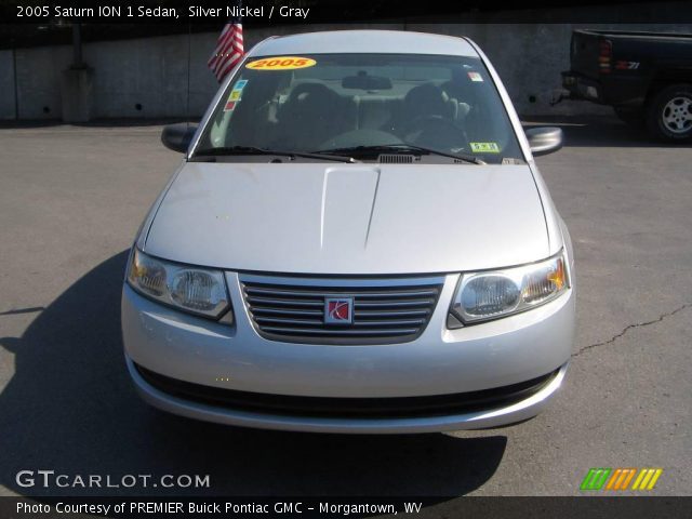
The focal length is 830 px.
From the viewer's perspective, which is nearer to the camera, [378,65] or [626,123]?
[378,65]

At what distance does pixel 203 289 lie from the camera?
3301 millimetres

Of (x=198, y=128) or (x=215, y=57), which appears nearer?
(x=198, y=128)

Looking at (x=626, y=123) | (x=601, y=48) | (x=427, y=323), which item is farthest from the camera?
(x=626, y=123)

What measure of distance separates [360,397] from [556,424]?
4.31ft

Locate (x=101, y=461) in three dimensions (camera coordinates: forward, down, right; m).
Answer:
(3.65, 0.88, -1.07)

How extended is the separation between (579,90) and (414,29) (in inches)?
203

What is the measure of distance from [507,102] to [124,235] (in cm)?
396

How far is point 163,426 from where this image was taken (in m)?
3.95

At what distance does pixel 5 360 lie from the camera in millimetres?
4703

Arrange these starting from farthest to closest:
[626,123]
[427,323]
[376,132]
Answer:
[626,123]
[376,132]
[427,323]

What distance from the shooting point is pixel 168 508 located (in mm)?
3336

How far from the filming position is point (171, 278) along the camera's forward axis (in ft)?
11.1

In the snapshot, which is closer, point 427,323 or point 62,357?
point 427,323

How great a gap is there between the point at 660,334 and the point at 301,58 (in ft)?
9.13

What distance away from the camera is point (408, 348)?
312 centimetres

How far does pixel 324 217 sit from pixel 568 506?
1.56m

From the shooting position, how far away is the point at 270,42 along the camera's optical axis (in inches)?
217

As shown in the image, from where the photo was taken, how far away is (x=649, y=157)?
1170 centimetres

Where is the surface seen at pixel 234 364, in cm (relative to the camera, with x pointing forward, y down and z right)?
(316, 40, -43)

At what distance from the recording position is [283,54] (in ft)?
17.0

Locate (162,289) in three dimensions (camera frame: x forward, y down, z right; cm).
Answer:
(341, 12, -75)

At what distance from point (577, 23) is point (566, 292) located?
14413mm
